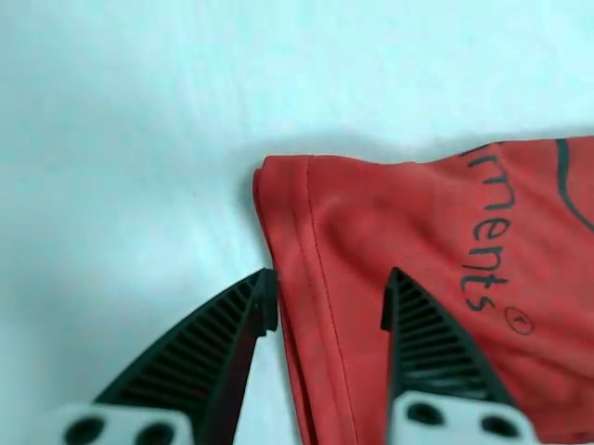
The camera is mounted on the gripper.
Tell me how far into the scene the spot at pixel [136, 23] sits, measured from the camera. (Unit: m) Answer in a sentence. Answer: The camera is 0.135 metres from the spot at pixel [136, 23].
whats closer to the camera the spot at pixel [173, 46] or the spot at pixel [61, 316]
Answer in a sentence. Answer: I'd say the spot at pixel [173, 46].
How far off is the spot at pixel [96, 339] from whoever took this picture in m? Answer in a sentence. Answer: The camera is 0.185 metres from the spot at pixel [96, 339].
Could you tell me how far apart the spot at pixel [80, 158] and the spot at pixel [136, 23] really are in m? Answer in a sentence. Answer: I'd say 0.051 metres.
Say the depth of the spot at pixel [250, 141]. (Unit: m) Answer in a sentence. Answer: That's 0.153 metres.
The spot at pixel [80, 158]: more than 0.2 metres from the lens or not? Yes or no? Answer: No.
